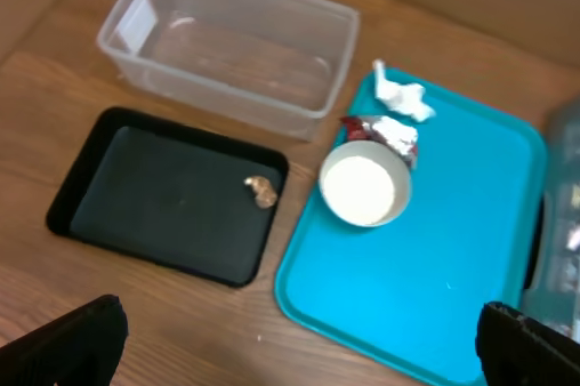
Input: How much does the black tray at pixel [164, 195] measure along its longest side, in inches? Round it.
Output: Approximately 11in
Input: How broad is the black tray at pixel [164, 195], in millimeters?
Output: Approximately 188mm
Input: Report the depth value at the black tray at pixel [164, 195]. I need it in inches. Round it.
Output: Approximately 20in
